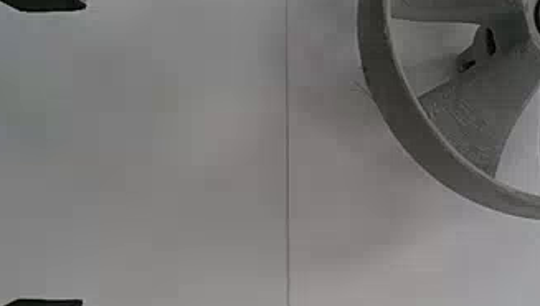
Q1. How much extra distance from the camera does point 202,161 have compared with point 512,62? [meters] Reply in plain English.
A1. About 0.11 meters.

Q2. is point 266,235 further away than 0.7 meters from cam
(Y/N)
A2. N.

Q3. Is the gap between the camera and point 501,286 smaller than 0.1 meters? (Y/N)
A3. N.

